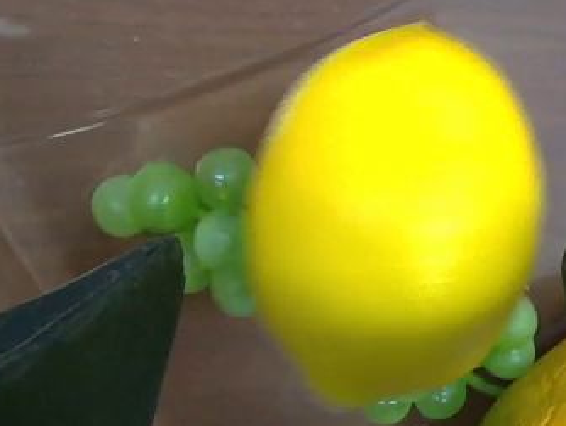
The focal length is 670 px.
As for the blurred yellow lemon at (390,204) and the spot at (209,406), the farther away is the spot at (209,406).
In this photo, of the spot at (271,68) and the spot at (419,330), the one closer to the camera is the spot at (419,330).
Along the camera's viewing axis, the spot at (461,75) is 14.7 cm out.
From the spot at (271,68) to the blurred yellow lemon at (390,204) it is 11.0 cm.
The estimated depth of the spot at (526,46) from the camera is 24.3 cm.
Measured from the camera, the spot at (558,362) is 21.2 cm away.
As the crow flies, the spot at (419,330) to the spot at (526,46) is 15.2 cm.
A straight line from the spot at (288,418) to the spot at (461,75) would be 14.3 cm long.
